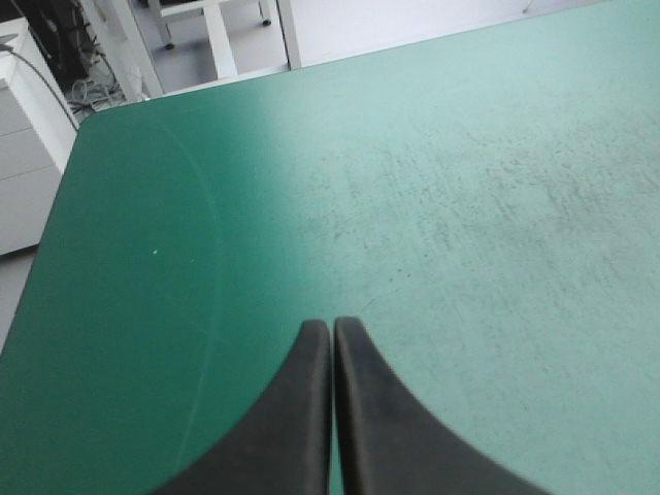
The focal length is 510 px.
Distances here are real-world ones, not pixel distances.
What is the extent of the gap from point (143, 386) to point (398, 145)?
374 millimetres

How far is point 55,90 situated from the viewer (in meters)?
1.750

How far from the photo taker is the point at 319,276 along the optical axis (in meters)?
0.480

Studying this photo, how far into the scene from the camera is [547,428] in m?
0.354

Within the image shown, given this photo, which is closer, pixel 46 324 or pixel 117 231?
pixel 46 324

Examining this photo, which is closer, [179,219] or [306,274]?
[306,274]

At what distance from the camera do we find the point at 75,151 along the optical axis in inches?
27.52

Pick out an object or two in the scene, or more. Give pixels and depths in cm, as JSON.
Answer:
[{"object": "bare teal-green cover", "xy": [464, 186], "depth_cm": 54.0}]

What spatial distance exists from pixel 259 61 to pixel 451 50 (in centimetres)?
194.2

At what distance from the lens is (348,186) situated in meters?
0.567

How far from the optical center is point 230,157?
0.640m

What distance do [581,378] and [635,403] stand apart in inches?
1.42

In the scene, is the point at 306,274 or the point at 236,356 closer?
the point at 236,356

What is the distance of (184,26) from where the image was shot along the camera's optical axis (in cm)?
300.6

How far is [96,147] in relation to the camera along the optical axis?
27.50 inches

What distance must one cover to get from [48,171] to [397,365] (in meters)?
1.545

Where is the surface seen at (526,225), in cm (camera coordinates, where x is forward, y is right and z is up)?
(48.9, 19.1, -0.3)

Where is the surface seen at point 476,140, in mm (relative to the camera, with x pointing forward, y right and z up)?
(592, 174, 94)
